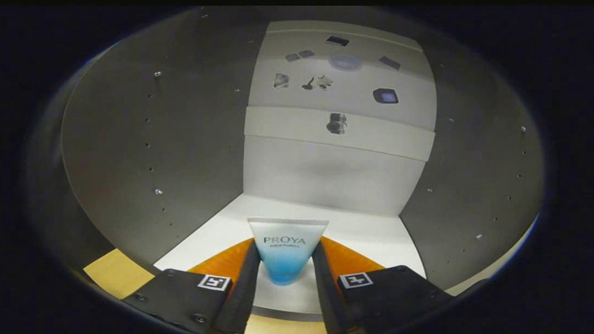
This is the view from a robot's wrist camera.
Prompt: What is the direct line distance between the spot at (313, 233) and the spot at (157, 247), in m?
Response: Straight line: 0.198 m.

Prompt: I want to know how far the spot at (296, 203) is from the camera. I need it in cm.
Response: Roughly 37.8 cm.

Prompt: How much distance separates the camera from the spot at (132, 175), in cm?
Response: 11.8 cm.

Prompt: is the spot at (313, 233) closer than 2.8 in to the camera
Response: No.

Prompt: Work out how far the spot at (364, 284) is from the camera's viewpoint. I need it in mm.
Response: I'd estimate 66 mm.

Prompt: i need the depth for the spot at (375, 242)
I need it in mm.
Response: It's 263 mm away.

